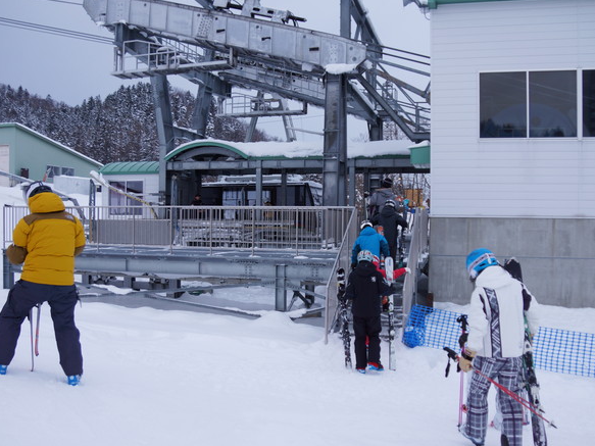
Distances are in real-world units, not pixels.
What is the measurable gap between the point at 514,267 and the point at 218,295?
12861mm

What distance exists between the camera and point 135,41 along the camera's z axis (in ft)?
55.9

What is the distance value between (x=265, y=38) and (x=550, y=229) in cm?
966

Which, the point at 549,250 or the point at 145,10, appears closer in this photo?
the point at 549,250

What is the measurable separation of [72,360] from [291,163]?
15161 mm

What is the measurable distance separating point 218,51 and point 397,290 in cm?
1094

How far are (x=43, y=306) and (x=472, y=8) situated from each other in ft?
36.3

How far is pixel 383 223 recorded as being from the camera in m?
9.99

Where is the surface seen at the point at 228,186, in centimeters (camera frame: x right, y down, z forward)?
(-323, -171, 2467)

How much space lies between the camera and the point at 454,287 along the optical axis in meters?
11.6

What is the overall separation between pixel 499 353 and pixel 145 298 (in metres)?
12.4

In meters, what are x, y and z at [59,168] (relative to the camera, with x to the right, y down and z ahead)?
(-17.10, -3.89, 38.47)

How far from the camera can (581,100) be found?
11.2 meters

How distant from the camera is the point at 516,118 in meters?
11.4

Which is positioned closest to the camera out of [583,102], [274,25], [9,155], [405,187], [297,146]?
[583,102]

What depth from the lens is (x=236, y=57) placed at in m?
16.9

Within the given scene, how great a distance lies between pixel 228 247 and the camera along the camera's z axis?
482 inches

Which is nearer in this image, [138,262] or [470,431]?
[470,431]

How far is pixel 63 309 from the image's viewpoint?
198 inches

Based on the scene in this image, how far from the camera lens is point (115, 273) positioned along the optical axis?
41.9 ft

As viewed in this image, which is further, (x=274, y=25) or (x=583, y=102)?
(x=274, y=25)

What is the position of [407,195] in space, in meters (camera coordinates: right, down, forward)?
(6.91, -1.72, 32.77)

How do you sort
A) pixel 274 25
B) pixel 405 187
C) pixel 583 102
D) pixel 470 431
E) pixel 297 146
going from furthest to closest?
pixel 405 187
pixel 297 146
pixel 274 25
pixel 583 102
pixel 470 431
